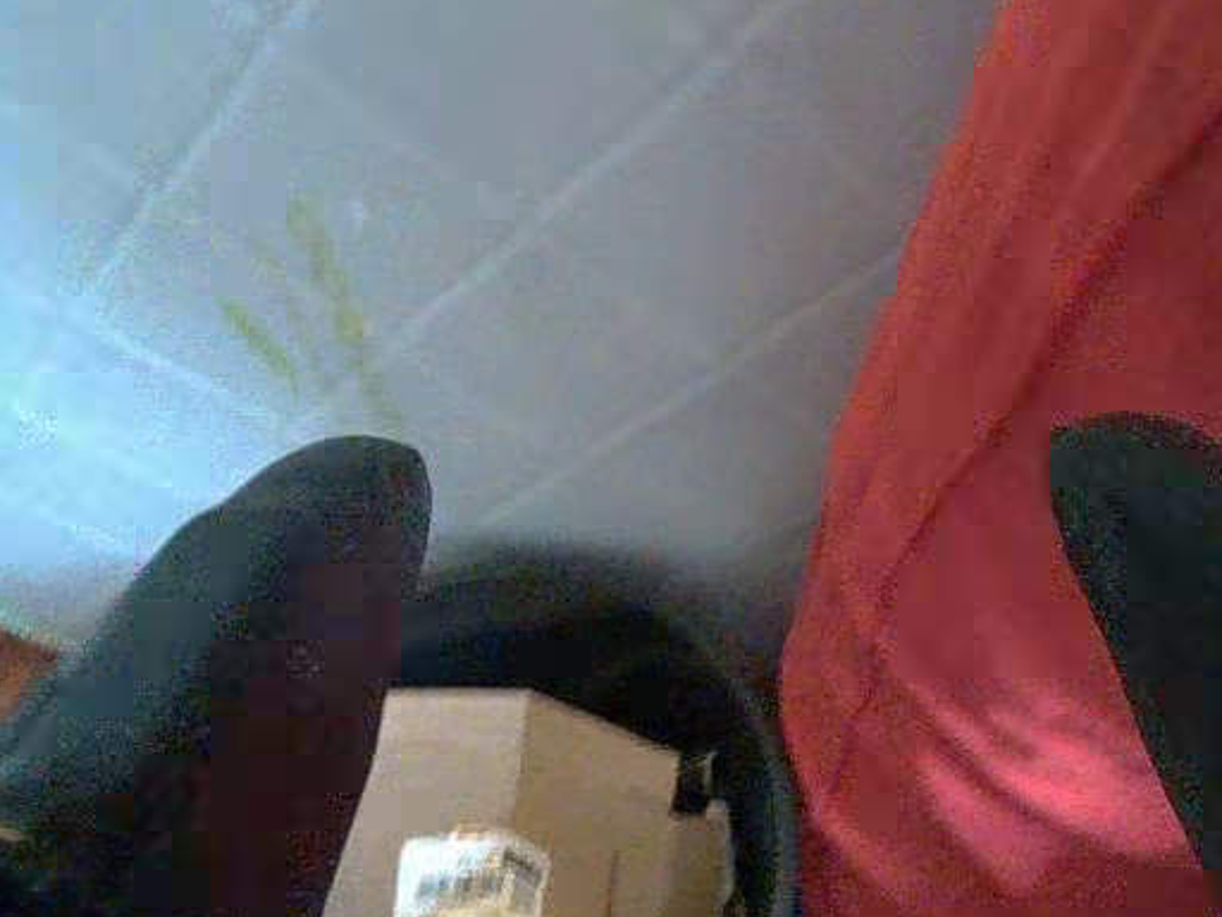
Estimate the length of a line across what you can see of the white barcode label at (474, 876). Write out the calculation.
Physical size ≈ 8.5 cm
Endpoints: (397, 881), (547, 873)
Size in pixels = √((547 - 397)² + (881 - 873)²) = 150 px
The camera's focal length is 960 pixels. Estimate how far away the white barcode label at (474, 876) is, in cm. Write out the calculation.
Depth = focal length × physical size / size in pixels = 960 × 8.5 / 150 = 54.4 cm
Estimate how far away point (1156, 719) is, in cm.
8.4
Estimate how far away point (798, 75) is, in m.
0.315
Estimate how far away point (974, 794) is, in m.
0.349
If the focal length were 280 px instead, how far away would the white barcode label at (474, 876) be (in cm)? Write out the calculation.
Depth = focal length × physical size / size in pixels = 280 × 8.5 / 150 = 15.9 cm
